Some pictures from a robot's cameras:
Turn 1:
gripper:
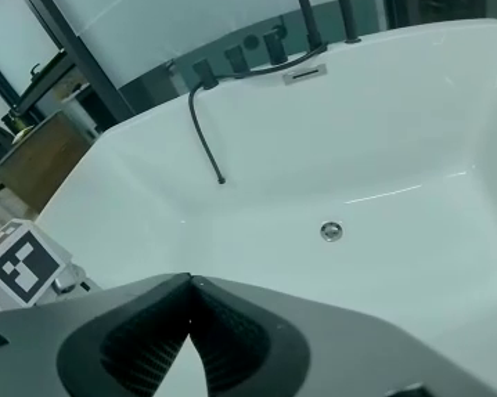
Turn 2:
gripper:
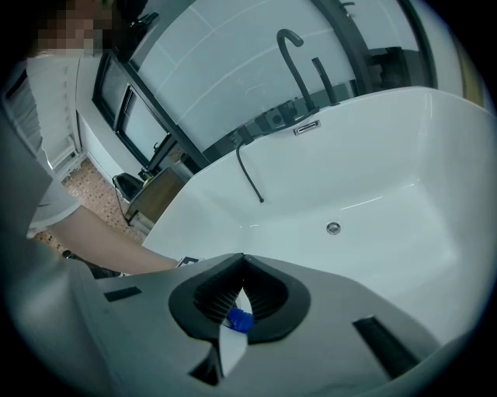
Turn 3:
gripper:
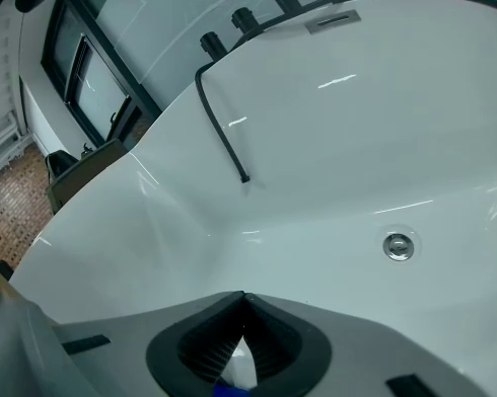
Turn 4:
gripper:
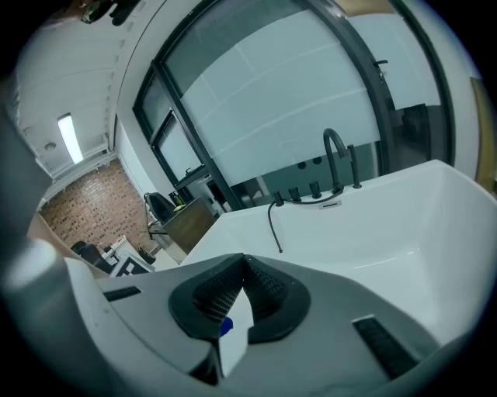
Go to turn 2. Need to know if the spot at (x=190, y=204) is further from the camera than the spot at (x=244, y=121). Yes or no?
No.
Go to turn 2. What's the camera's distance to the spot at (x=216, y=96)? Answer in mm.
703
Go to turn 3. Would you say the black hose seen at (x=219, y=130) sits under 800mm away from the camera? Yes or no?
Yes.
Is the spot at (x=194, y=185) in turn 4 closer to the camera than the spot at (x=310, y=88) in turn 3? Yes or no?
No.
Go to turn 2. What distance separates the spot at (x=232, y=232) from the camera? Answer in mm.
706
